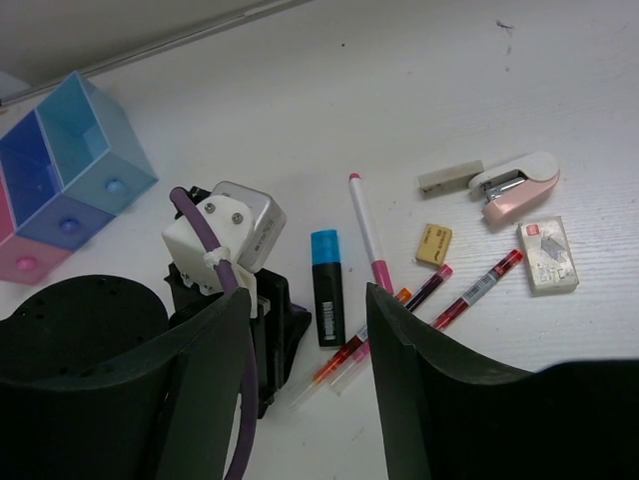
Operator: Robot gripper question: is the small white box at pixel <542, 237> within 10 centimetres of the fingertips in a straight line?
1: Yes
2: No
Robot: 2
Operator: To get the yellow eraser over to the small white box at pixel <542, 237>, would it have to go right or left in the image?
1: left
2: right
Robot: 2
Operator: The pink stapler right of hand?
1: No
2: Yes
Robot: 2
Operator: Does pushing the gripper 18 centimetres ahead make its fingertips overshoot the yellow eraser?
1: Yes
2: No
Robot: 1
